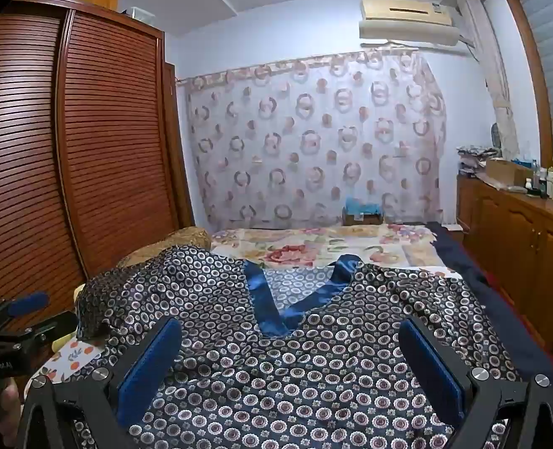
- What's the depth to the bed seen at 326,245, in cm? Leave out the unit. It may not be in the frame, in which case answer 'can't see it'.
= 122.7
- What's the camera's distance to point 251,396, in cm? Leave out the unit.
= 28.0
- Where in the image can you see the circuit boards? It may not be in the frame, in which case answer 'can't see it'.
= can't see it
